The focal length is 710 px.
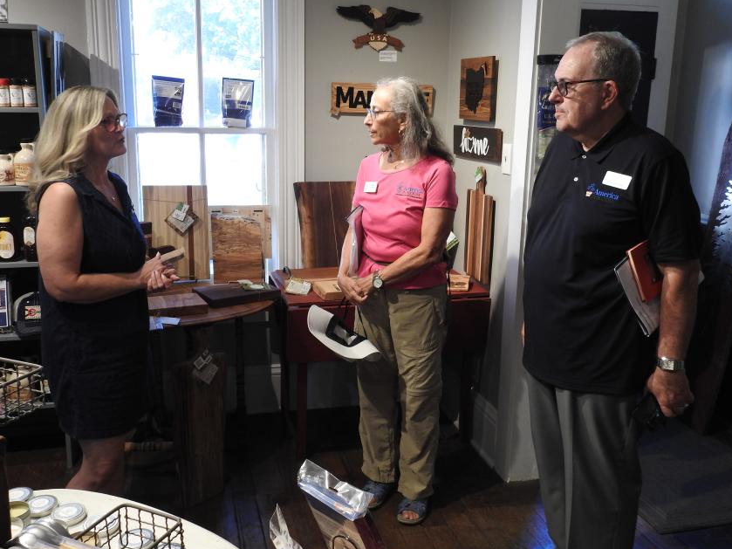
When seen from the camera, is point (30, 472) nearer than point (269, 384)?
Yes

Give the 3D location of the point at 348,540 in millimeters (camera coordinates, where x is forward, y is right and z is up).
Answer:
(1298, -32, -486)

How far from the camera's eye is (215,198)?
354 cm

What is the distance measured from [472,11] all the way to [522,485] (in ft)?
7.01

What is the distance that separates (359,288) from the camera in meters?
2.66

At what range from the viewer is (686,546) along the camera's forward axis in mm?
2612

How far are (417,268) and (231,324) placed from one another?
1359 millimetres

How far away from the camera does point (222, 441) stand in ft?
9.56

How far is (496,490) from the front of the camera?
2998 mm

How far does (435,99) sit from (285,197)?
0.91 meters

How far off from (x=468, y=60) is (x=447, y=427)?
1791 mm

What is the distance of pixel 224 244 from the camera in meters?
3.46

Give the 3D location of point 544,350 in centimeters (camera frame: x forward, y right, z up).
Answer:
(208, 52, -22)

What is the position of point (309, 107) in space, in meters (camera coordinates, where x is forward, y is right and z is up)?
(3.48, -0.28, 0.82)

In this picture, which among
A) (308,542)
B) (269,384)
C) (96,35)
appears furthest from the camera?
(269,384)

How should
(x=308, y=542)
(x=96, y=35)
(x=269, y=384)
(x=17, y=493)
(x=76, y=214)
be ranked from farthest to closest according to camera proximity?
(x=269, y=384) → (x=96, y=35) → (x=308, y=542) → (x=76, y=214) → (x=17, y=493)

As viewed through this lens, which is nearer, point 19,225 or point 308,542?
point 308,542

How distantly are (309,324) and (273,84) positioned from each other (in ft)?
4.55

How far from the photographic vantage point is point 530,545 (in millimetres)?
2603

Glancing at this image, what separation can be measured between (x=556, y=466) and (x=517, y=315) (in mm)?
813

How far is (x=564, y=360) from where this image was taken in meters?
2.02

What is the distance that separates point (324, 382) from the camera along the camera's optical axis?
12.4ft

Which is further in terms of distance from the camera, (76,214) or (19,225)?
(19,225)
